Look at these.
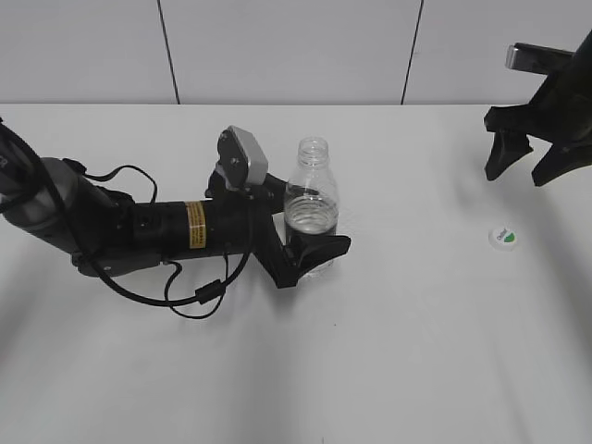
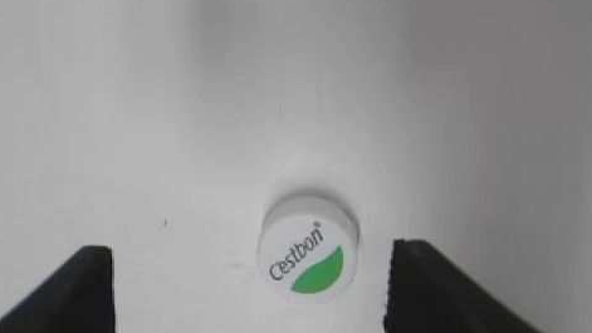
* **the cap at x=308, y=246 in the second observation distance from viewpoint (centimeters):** 18.7
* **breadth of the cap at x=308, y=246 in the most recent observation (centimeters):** 3.0
